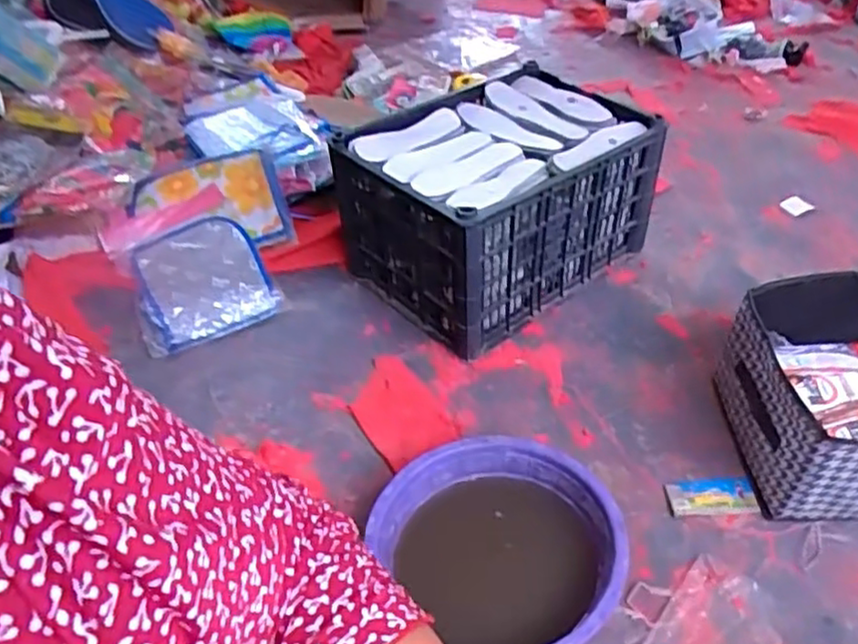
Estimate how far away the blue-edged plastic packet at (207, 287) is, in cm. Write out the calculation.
Endpoints: (145, 341), (280, 291)
True size ≈ 27.2 cm
Size in pixels = √((280 - 145)² + (341 - 291)²) = 144 px
Focal length ≈ 710 px
Depth = focal length · true size / size in pixels = 710 · 27.2 / 144 = 134.1 cm
